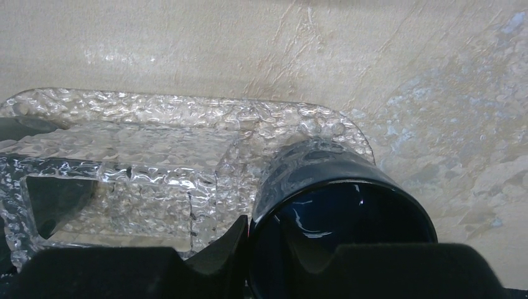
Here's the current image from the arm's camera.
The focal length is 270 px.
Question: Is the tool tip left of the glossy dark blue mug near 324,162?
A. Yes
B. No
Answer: A. Yes

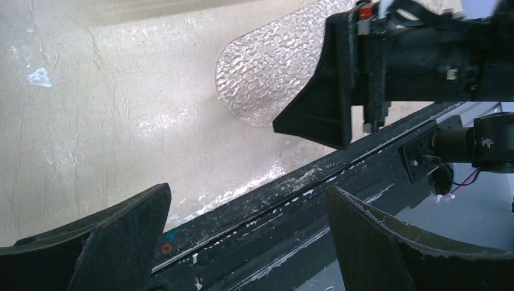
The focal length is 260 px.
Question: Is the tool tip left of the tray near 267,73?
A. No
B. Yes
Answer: B. Yes

